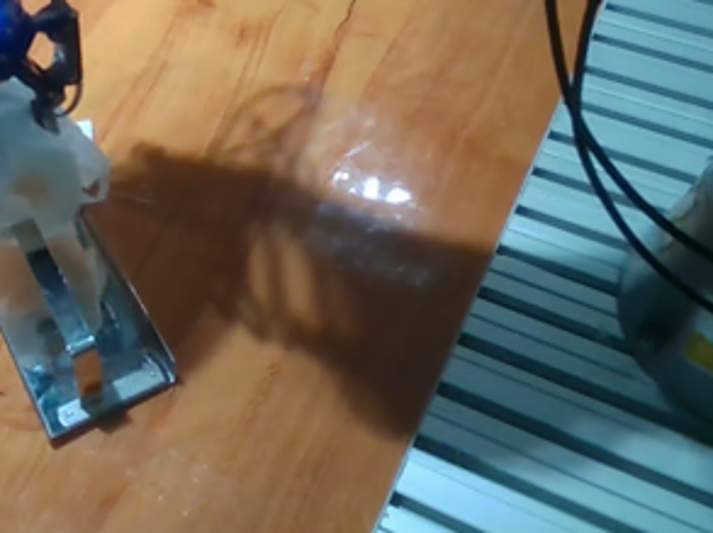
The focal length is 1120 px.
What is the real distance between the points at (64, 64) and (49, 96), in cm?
2.8
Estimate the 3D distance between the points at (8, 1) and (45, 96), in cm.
10.1
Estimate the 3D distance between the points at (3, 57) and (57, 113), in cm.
8.2
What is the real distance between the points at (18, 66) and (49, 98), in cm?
4.4
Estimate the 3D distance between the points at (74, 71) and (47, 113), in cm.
4.0
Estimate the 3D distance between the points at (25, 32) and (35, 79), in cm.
3.7
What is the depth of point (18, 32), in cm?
76.7
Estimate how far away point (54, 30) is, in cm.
78.8
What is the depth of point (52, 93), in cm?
81.2
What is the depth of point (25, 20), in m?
0.767
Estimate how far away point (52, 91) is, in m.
0.811
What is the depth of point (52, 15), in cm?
78.5
